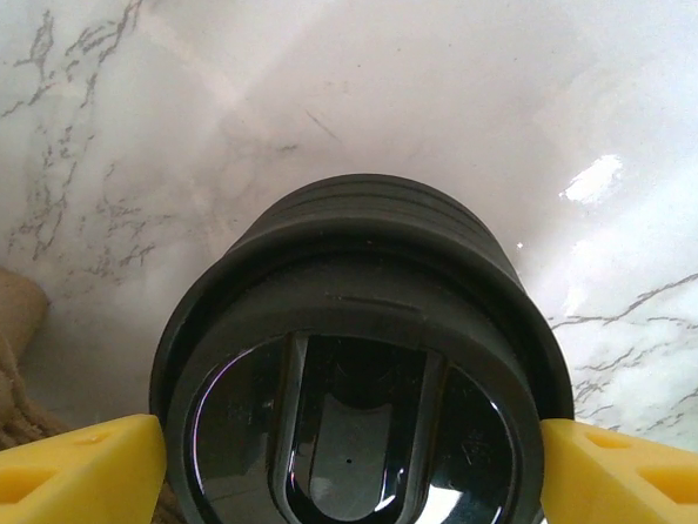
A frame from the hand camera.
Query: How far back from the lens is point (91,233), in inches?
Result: Somewhere near 5.5 in.
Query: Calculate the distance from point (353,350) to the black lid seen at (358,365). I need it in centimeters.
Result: About 0.3 cm apart.
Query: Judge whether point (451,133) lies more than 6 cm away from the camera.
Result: yes
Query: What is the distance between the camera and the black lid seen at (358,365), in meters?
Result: Depth: 0.082 m.
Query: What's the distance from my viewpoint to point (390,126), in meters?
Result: Roughly 0.122 m.
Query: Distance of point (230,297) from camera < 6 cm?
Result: no
